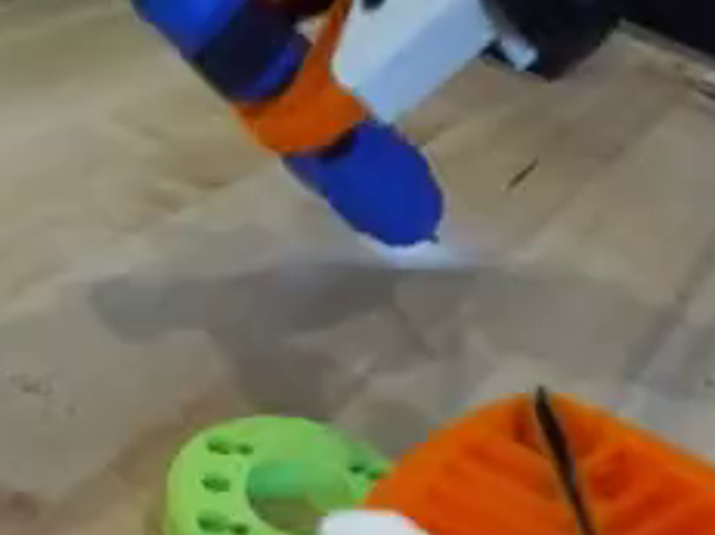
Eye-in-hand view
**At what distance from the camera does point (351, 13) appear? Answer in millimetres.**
The depth is 394 millimetres.

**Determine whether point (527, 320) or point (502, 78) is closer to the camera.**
That's point (527, 320).

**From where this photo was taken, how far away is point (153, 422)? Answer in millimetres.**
414 millimetres, roughly.

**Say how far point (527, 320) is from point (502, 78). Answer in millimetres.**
Looks like 302 millimetres.

